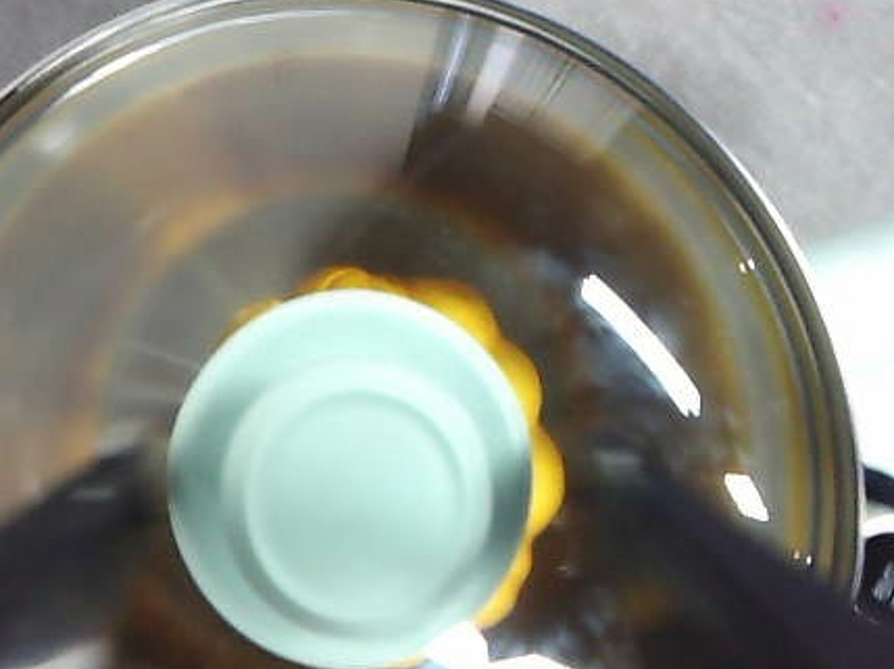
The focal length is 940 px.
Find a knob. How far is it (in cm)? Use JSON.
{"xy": [351, 476], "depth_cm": 10.2}
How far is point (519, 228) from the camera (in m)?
0.157
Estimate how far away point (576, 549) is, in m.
0.136
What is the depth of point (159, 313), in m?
0.153
